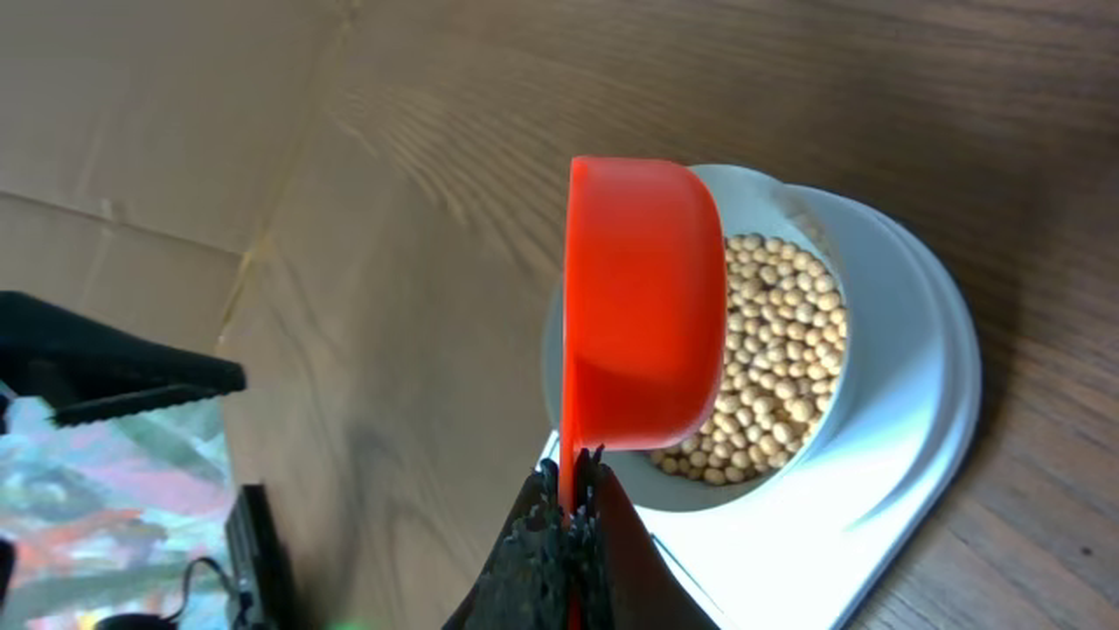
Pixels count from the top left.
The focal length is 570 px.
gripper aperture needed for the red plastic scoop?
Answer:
28mm.
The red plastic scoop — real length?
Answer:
54mm.
